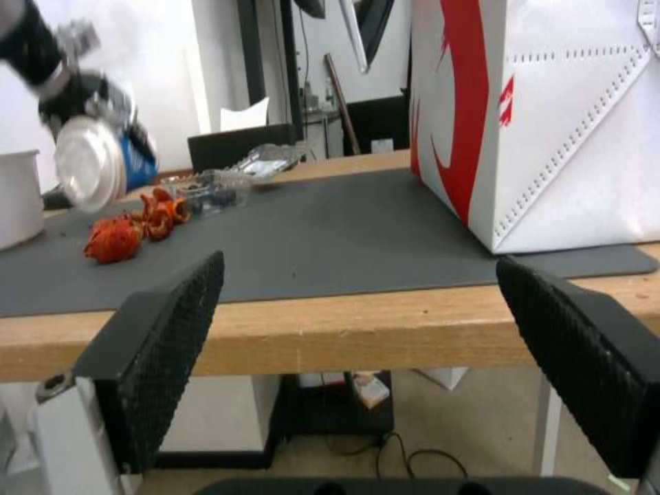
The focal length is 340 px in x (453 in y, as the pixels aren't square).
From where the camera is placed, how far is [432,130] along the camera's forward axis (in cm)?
35.2

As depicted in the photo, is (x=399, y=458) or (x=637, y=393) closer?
(x=637, y=393)

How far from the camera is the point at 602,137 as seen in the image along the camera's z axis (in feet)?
0.70

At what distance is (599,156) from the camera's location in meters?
0.22

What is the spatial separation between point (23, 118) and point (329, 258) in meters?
1.10

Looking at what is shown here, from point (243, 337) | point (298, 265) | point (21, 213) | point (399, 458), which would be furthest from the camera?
point (399, 458)

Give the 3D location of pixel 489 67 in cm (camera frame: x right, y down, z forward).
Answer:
(10.6, -9.1, 22.2)

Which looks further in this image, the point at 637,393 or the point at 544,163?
the point at 544,163

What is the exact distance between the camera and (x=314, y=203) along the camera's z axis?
0.45m

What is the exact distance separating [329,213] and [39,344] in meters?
0.27

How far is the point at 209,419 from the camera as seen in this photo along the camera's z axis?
1.22 meters

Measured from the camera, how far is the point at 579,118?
0.690 feet

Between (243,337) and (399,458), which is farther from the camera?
(399,458)

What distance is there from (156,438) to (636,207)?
0.29 meters

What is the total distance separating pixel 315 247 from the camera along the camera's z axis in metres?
0.31

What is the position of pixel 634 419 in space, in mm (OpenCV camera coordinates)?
(64, 27, 70)

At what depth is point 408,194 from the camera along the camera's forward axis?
16.56 inches

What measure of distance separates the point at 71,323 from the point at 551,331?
1.014 feet

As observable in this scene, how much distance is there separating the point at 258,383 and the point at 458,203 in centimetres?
106.6

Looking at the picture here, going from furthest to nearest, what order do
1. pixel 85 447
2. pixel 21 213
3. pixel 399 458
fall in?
1. pixel 399 458
2. pixel 21 213
3. pixel 85 447

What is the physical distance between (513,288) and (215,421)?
1.29 meters

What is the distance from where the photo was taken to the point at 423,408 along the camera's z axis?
128.5 cm

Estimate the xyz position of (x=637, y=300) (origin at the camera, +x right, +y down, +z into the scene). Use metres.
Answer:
(0.165, 0.021, 0.178)
